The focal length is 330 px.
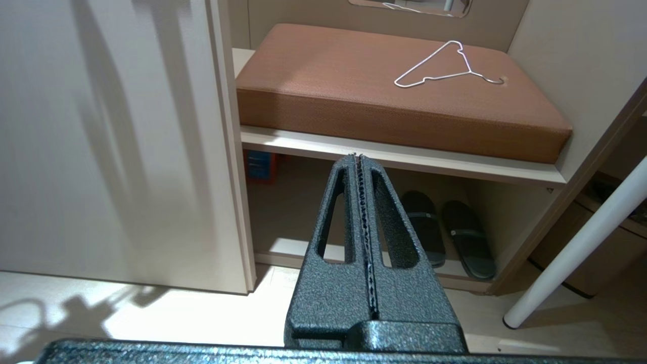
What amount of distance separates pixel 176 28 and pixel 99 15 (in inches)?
3.98

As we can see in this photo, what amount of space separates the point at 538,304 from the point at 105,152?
0.99 meters

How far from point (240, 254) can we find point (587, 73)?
808 millimetres

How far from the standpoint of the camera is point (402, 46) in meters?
0.89

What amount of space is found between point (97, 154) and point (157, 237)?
0.23 metres

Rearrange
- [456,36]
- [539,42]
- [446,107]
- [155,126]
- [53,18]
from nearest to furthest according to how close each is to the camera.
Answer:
[53,18]
[155,126]
[446,107]
[539,42]
[456,36]

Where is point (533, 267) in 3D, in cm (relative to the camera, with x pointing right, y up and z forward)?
(64.8, -26.0, 98.8)

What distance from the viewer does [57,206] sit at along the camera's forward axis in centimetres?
69.3

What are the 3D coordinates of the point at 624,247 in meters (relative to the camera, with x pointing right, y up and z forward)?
(0.752, -0.160, 0.798)

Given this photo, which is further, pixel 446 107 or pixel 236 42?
pixel 236 42

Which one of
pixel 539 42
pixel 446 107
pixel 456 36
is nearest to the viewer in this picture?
pixel 446 107

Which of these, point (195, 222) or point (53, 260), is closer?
point (195, 222)

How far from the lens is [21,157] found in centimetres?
60.9

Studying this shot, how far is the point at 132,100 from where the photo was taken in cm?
51.4

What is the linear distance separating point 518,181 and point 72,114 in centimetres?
82.4

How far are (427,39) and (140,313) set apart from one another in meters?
1.09

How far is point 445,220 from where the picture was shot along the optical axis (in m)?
1.01

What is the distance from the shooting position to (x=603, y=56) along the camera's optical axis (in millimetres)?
588

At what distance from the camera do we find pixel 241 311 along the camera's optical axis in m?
0.84

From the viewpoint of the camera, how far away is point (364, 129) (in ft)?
2.21

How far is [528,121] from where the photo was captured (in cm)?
63.4

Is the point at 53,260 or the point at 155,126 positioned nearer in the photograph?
the point at 155,126

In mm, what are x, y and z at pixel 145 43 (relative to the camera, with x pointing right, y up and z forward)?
(-244, 194, 453)
